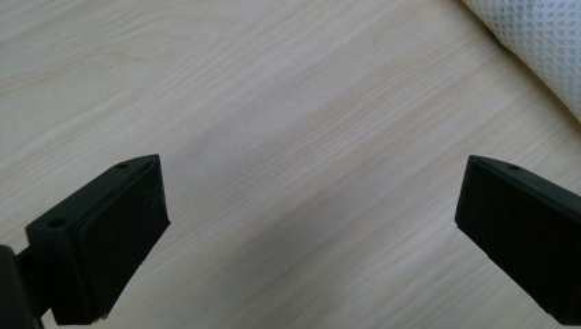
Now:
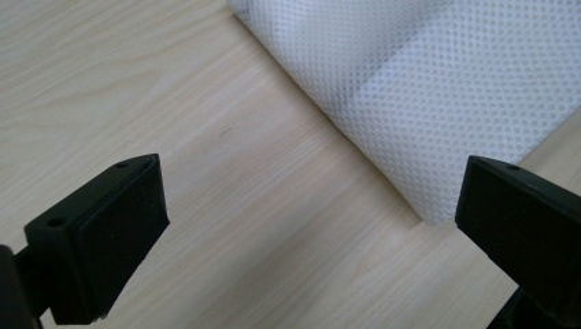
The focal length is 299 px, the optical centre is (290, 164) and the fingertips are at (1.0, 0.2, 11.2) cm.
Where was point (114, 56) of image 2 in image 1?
out of view
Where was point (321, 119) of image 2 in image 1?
[482, 32]
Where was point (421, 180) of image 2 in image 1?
out of view
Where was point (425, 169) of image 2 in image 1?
out of view
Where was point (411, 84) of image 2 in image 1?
out of view
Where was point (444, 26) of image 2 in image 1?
out of view
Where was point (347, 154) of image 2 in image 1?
[509, 70]
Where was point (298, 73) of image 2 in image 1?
out of view
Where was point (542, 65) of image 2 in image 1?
out of view
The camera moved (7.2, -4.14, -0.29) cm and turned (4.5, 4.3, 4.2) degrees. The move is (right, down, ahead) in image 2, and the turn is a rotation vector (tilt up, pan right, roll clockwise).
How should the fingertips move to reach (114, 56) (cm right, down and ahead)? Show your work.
Match in image 1: out of view, so can't triangulate
Estimated depth ≈ 19.0 cm
Right of the camera = (x − centre x) × depth ÷ focal length = (114 − 290) × 19.0 ÷ 299 = -11.2 cm
Down from the camera = (y − centre y) × depth ÷ focal length = (56 − 164) × 19.0 ÷ 299 = -6.9 cm
Offset = (right, down, depth) − fingertips = (-11.2, -6.9, 19.0) − (1.0, 0.2, 11.2) = (-12.2, -7.1, 7.8) cm
Between the fingers? no
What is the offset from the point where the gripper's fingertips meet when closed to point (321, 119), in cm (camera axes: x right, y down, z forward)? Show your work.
Match in image 1: (482, 32)
Lens distortion: small
With the camera's turn undone = (482, 32) rotated by (-4.5, -4.3, -4.2) degrees = (438, 52)
Disparity in x = 438 − 321 = 117 px
Pixels from centre = 438 − 290 = 148 px
Depth = (focal length × move right − pixels from centre × move ahead) ÷ disparity = (299 × 7.2 − 148 × (-0.29)) ÷ 117 = (2152.8 − (-42.92)) ÷ 117 = 2195.72 ÷ 117 = 18.8 cm
Right of the camera = (x − centre x) × depth ÷ focal length = (321 − 290) × 18.8 ÷ 299 = 1.9 cm
Down from the camera = (y − centre y) × depth ÷ focal length = (119 − 164) × 18.8 ÷ 299 = -2.8 cm
Offset = (right, down, depth) − fingertips = (1.9, -2.8, 18.8) − (1.0, 0.2, 11.2) = (0.9, -3.0, 7.6) cm
Between the fingers? no
